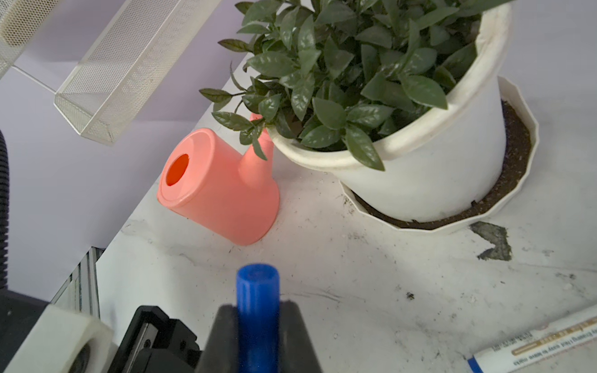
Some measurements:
Prompt: In this picture, how far from the camera is the spot at [308, 191]? Give it in millimeters.
Response: 376mm

Prompt: Is the camera more than 730mm away from the spot at [555, 37]? True or false?
Response: False

Prompt: depth from camera for the spot at [156, 279]
Give it in millimeters.
Response: 470mm

